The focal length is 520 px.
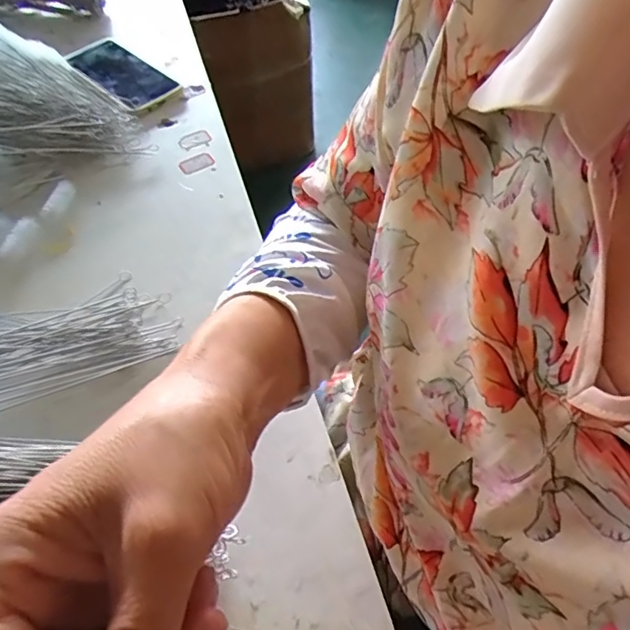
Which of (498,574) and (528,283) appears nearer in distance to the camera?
(528,283)

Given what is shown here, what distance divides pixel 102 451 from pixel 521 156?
0.560 feet

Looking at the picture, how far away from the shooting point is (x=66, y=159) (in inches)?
21.18

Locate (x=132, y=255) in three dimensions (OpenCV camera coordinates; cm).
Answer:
(-17.1, -5.5, 48.3)

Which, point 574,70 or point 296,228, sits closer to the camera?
point 574,70

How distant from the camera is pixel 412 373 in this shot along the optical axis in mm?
235

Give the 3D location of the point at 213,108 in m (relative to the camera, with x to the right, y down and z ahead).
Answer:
(-0.120, -0.245, 0.613)

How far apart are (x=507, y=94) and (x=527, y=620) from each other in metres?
0.204

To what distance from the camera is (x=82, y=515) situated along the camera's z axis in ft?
0.459

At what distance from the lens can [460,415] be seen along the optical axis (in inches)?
8.57

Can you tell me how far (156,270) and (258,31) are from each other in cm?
98.4

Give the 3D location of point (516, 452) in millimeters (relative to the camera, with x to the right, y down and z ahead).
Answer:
(76, 52, 194)

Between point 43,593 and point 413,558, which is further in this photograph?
point 413,558

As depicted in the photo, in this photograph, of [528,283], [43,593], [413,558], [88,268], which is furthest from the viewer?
[88,268]

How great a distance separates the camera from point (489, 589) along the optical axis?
0.798 feet

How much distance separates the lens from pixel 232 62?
1197 mm

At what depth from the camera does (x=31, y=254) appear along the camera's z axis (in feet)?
1.550

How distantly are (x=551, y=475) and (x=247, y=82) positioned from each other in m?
1.259

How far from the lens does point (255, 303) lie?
0.234 metres

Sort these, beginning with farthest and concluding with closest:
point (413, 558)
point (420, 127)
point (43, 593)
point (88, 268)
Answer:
point (88, 268) → point (413, 558) → point (420, 127) → point (43, 593)

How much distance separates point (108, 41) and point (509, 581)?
76.3cm

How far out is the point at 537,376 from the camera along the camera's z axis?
191mm

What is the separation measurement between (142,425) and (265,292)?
0.338ft
